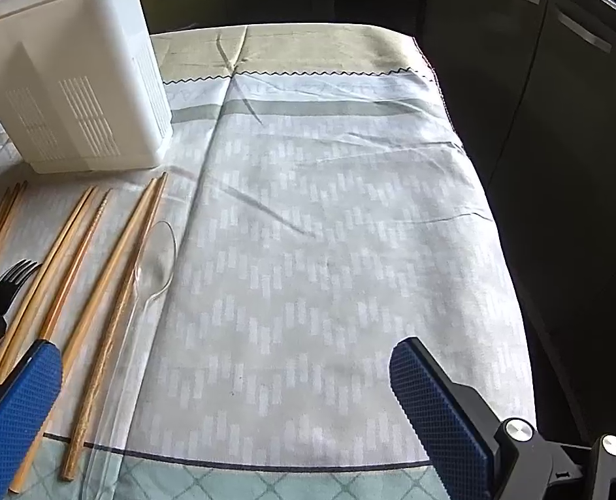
[INFO] pixel 365,469 distance from viewpoint (cm): 18
[INFO] pixel 492,337 distance to camera (cm): 22
[INFO] closer one (pixel 138,229, pixel 462,325): pixel 462,325
